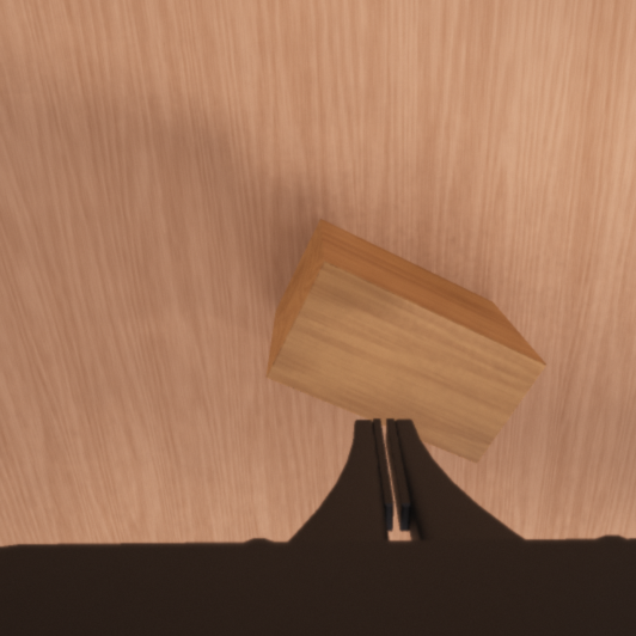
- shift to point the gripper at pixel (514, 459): Right: 8 cm, down: 11 cm
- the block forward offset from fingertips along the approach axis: 8 cm
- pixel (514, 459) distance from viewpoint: 28 cm
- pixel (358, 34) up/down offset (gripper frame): Up: 8 cm
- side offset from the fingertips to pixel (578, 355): Right: 10 cm
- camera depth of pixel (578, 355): 26 cm
